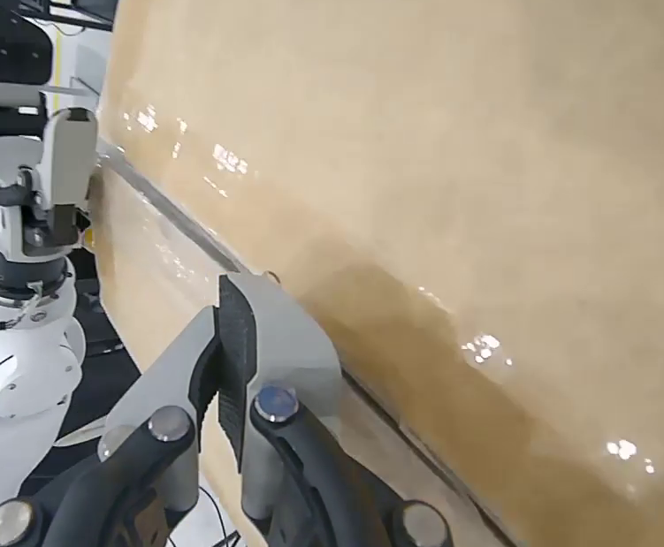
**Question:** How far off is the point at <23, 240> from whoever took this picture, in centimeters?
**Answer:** Its depth is about 21.2cm.

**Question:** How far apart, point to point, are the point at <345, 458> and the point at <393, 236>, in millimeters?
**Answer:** Around 68mm, point to point.

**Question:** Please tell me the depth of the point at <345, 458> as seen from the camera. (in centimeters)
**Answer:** About 7.7cm from the camera.

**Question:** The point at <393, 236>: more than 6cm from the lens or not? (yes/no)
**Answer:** yes

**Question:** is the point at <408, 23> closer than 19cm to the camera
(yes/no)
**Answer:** yes

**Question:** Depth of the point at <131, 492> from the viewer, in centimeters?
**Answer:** Around 6.5cm.

